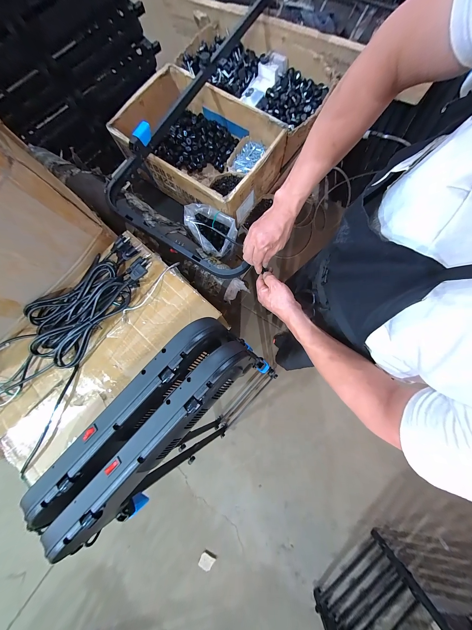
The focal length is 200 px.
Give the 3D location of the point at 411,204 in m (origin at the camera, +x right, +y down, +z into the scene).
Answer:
(0.200, -0.126, 0.230)

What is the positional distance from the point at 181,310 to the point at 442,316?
1.416ft

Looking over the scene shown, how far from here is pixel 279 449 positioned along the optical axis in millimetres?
1318

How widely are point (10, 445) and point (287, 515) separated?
1.399m

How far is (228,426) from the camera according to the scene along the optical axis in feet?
4.138

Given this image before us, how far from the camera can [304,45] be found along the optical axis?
735 millimetres

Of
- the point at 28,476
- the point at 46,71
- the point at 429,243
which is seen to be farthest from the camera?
the point at 46,71

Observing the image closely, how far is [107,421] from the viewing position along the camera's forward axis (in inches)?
13.46

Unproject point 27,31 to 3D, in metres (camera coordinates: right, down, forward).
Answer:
(-0.908, -1.235, 0.882)

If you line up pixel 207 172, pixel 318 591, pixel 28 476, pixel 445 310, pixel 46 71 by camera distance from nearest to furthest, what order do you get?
pixel 445 310
pixel 28 476
pixel 207 172
pixel 46 71
pixel 318 591

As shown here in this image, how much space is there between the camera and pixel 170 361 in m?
0.350

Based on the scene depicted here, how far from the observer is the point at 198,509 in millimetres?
1205

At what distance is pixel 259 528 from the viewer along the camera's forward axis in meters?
1.184

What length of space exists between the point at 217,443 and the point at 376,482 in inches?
39.96

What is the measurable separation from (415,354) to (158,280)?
0.484 meters

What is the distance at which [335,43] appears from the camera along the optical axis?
70.2 centimetres

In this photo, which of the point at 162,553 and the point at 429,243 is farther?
the point at 162,553

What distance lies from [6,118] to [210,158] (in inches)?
45.89

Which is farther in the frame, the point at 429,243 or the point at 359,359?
the point at 359,359

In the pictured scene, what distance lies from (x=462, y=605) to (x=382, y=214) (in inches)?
84.27

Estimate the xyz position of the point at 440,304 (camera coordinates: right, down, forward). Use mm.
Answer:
(202, -11, 199)

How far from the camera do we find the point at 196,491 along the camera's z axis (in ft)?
3.977

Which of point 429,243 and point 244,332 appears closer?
point 429,243
